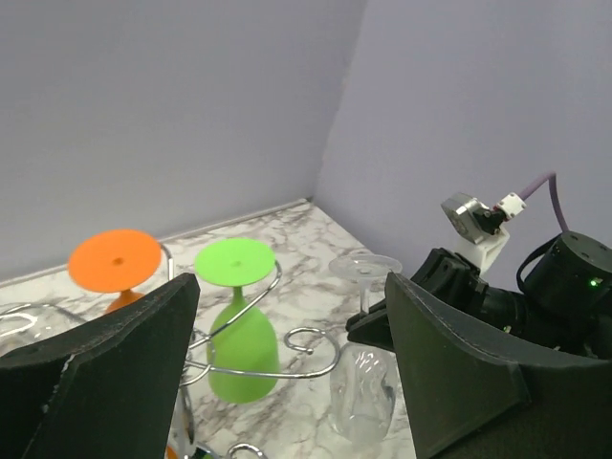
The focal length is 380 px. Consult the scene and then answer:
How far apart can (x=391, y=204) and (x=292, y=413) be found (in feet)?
1.845

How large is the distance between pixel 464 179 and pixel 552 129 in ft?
0.611

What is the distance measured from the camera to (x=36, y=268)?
27.56 inches

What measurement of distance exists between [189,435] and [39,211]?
531mm

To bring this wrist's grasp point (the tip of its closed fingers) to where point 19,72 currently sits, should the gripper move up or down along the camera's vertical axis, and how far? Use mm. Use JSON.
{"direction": "up", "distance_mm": 241}

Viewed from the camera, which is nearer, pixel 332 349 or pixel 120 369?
pixel 120 369

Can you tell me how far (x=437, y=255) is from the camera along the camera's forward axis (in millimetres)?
365

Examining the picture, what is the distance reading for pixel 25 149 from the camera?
1.869ft

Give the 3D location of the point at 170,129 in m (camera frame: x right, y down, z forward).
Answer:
(-0.264, -0.199, 0.711)

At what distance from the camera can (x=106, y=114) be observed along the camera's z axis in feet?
2.022

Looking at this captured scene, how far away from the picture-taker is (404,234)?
94.9 cm

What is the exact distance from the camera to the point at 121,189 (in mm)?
720

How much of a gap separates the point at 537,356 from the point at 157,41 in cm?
69.0

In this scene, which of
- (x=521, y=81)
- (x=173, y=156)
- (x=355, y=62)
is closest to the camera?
(x=521, y=81)

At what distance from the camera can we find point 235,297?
0.380 m

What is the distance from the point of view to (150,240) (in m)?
0.347

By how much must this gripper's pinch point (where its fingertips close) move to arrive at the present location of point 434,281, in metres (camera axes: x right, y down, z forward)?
(0.122, 0.025, 0.195)

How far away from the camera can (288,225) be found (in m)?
1.005

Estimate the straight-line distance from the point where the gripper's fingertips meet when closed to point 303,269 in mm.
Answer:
734

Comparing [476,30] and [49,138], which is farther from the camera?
[476,30]

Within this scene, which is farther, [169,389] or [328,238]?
[328,238]

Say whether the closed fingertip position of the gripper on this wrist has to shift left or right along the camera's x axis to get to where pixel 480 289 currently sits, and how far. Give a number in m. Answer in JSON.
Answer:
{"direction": "right", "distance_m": 0.154}

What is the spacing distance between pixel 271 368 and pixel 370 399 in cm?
11.1

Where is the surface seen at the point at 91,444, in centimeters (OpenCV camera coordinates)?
(-4.5, 4.3, 7.7)

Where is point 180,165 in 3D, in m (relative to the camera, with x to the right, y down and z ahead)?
(-0.267, -0.141, 0.775)

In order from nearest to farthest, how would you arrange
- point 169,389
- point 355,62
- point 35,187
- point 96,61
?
point 169,389
point 96,61
point 35,187
point 355,62

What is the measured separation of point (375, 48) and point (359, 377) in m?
0.762
